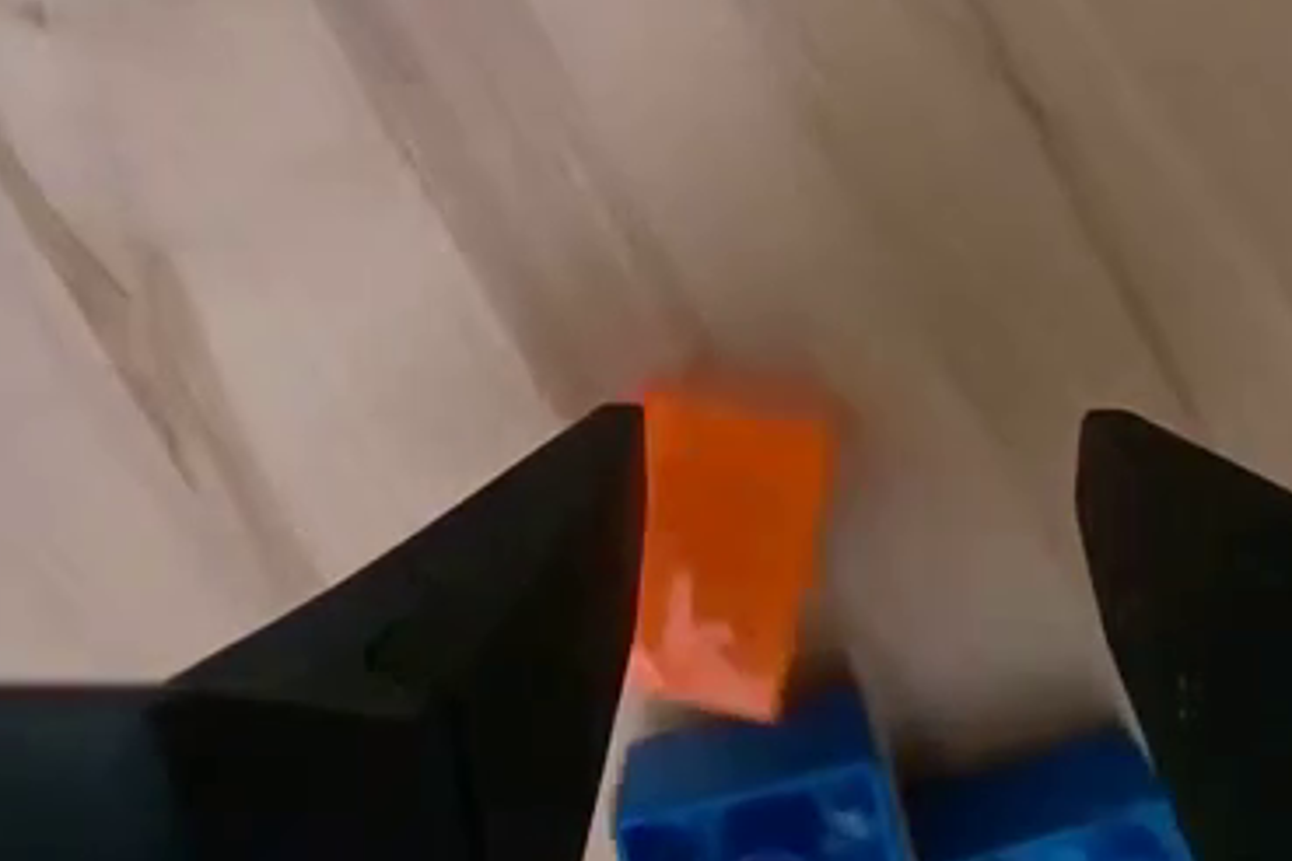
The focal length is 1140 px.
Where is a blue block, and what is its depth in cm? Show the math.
Position in the image: (751, 803)
Opposite edges: (621, 792), (891, 792)
Size in pixels = 891 - 621 = 270 px
Physical size ~ 3.3 cm
Depth = focal length * physical size / size in pixels = 1140 * 3.3 / 270 = 13.9 cm
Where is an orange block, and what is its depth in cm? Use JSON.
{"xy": [737, 446], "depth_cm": 13.2}
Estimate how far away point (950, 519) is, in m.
0.158
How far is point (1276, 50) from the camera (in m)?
0.155
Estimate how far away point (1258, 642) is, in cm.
7.6
